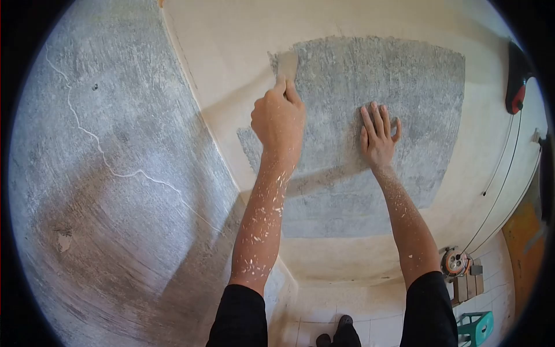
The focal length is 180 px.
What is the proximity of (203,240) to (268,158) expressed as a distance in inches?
12.93

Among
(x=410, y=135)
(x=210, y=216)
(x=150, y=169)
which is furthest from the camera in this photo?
(x=210, y=216)

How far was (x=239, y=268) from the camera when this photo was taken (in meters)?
0.274

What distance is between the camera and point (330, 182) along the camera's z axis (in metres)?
0.520

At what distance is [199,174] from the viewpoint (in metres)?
0.434

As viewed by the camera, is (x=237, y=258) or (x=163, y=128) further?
(x=163, y=128)

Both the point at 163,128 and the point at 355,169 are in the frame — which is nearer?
the point at 163,128

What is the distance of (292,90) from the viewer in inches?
10.52

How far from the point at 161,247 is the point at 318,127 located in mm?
456

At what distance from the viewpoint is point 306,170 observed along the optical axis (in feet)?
1.669

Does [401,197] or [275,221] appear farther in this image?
[401,197]

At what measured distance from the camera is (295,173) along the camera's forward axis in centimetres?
52.6

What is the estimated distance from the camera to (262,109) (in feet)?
0.805

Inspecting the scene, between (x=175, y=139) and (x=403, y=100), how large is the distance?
1.753 ft

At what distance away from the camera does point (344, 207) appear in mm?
590

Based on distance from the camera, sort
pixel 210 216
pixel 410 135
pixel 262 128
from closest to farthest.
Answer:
pixel 262 128 → pixel 410 135 → pixel 210 216

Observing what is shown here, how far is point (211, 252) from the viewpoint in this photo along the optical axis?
0.456 m

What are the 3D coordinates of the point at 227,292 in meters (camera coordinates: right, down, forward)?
(-0.096, 0.201, 0.261)

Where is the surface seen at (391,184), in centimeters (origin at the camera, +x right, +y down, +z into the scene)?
(25.0, 1.0, 34.9)

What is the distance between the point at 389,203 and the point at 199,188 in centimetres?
46.8

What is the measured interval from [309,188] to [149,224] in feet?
1.491

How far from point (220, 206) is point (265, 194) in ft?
1.027

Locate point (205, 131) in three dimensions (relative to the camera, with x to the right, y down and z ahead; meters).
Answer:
(-0.212, -0.135, 0.452)
